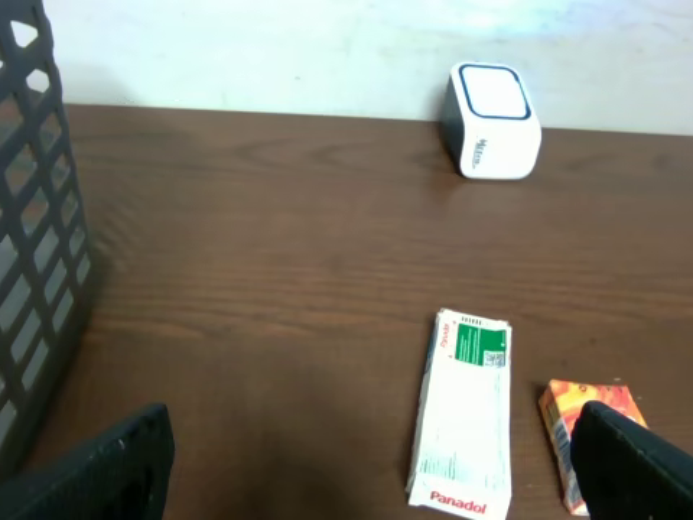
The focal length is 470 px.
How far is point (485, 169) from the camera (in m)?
0.508
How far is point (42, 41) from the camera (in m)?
0.221
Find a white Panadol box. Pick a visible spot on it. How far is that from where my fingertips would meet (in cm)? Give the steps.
Where the fingertips would meet: pixel (368, 427), depth ≈ 9.5 cm
White Panadol box: pixel (462, 413), depth ≈ 27.6 cm
Forward = object depth − fingertip depth = 27.6 − 9.5 = 18.1 cm
Right of the fingertips ≈ 5.4 cm
Down from the fingertips ≈ 5.6 cm
Straight-line distance = √(forward² + right² + down²) = √(18.1² + 5.4² + 5.6²) = 19.7 cm
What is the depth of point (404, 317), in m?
0.356
